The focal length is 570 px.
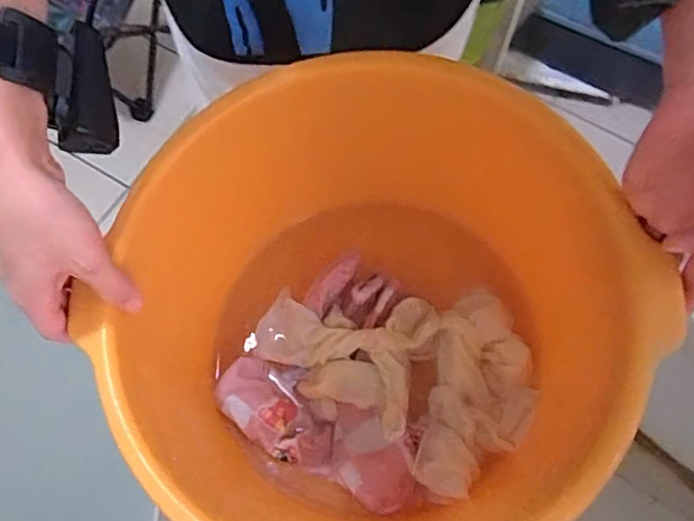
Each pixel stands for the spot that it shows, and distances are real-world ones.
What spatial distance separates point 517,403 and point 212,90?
1.400 feet

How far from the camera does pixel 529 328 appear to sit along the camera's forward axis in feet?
1.756

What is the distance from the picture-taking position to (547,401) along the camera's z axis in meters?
0.490

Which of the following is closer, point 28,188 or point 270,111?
point 28,188

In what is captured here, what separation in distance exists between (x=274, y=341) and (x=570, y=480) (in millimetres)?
301

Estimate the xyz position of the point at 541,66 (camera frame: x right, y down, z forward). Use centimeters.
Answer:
(40.8, -39.6, 125.3)

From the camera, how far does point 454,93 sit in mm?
444

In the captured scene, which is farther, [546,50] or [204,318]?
[546,50]

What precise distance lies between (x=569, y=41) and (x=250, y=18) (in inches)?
36.09

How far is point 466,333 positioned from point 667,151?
0.242 m

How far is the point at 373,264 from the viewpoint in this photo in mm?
604

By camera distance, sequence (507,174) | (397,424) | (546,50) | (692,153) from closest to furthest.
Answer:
(692,153) < (507,174) < (397,424) < (546,50)

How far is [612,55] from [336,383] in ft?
3.334

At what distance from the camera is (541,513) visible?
30.8 cm

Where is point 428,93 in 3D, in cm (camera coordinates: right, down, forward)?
(6.3, -12.5, 45.7)

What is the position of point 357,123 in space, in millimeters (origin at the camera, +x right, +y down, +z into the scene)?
(9, -111, 496)

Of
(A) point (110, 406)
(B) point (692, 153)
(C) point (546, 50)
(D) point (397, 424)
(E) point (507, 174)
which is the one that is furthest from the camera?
(C) point (546, 50)

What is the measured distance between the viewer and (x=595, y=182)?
381 mm

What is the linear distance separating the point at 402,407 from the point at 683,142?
0.972 ft

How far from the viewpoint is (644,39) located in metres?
1.165

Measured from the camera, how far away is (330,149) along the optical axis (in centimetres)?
51.6

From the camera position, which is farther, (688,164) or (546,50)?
(546,50)

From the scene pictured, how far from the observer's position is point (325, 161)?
0.523 m
